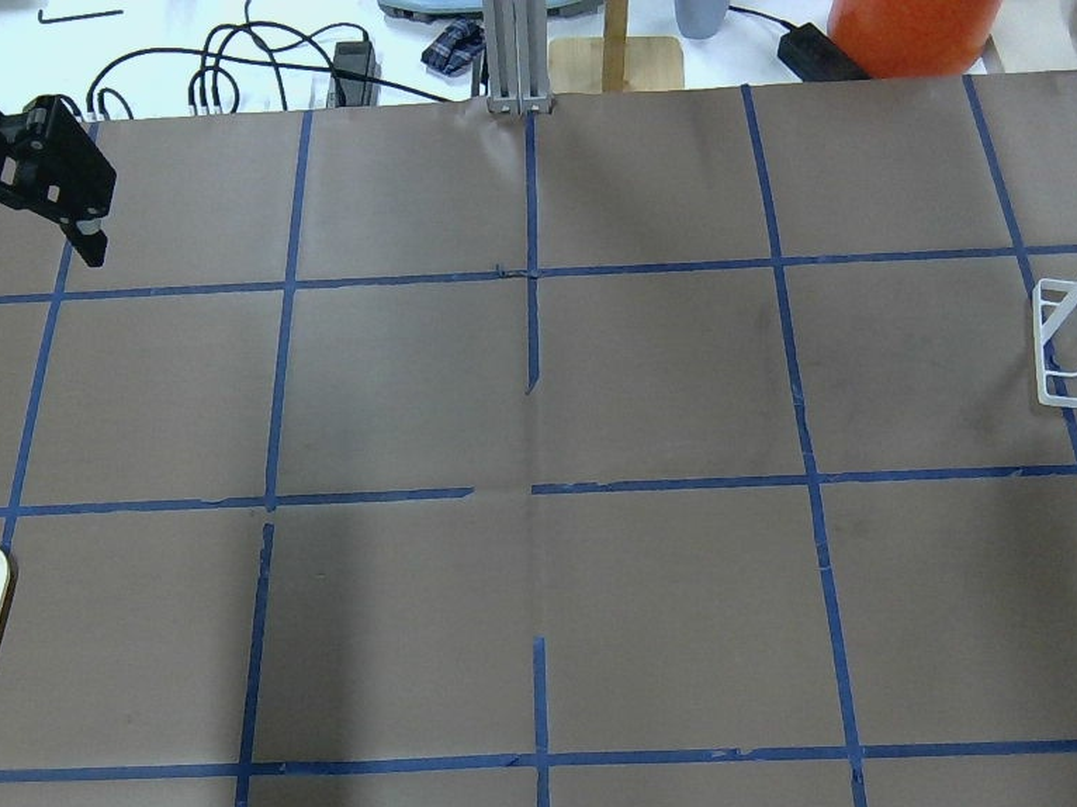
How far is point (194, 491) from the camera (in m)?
0.90
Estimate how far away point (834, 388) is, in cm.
91.0
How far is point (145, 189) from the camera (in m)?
1.06
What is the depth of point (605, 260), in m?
0.98
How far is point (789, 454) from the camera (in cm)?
88.7
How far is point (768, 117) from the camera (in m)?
1.04
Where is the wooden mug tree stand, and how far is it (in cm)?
(619, 61), 114.3 cm
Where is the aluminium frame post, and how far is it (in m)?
(516, 31), 0.973 m
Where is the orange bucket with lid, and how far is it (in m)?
(890, 40), 1.100 m
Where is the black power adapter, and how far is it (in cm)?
(355, 80), 117.6 cm
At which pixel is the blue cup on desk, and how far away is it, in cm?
(696, 18), 118.0 cm
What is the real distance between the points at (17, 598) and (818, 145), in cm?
90.2
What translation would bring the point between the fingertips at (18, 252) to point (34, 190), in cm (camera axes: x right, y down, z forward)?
4.0, -1.5, -6.3
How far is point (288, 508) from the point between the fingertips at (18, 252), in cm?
37.2
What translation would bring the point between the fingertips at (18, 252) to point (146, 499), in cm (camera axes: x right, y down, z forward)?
-5.4, 14.0, 34.1
